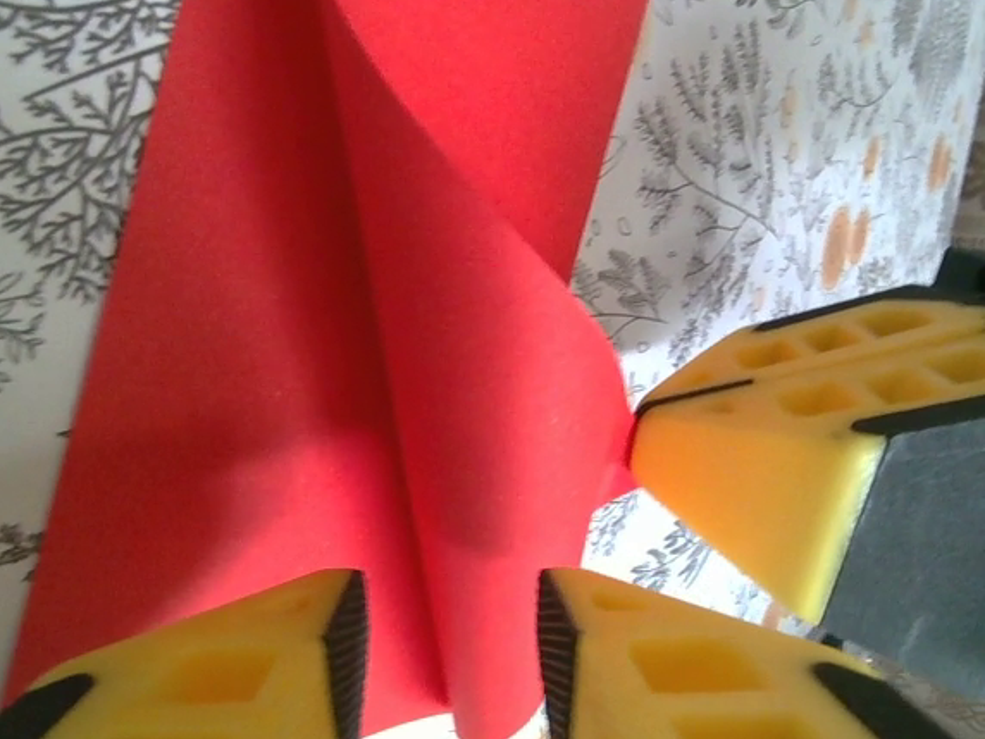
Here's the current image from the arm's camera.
**Question:** From the tips of the fingers, how far is it to the red sheet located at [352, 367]? Report lengths in metres. No need to be exact. Digits only.
**Answer:** 0.04

